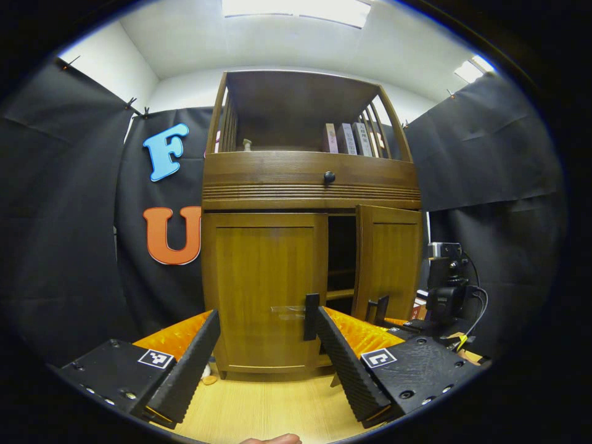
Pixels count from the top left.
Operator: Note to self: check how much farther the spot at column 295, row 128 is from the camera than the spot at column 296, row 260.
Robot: Around 43.7 cm, I think.
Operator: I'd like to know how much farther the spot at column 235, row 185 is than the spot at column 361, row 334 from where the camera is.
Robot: Roughly 29.5 cm farther from the camera.
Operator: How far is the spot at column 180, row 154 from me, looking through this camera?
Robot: It's 79.0 cm away.
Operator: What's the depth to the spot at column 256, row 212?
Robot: 39.5 cm from the camera.
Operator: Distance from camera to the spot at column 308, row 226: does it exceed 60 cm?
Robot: no
